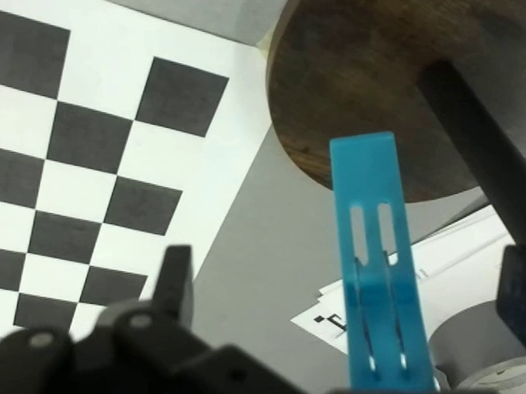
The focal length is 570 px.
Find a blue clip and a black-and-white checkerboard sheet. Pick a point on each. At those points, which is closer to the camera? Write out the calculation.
Blue clip: pixel (390, 364), depth ≈ 16.2 cm
Black-and-white checkerboard sheet: pixel (91, 149), depth ≈ 31.5 cm
Comparison: 16.2 < 31.5
Answer: blue clip
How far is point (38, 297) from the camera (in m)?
0.40
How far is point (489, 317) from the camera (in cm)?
42.1
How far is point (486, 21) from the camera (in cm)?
25.9
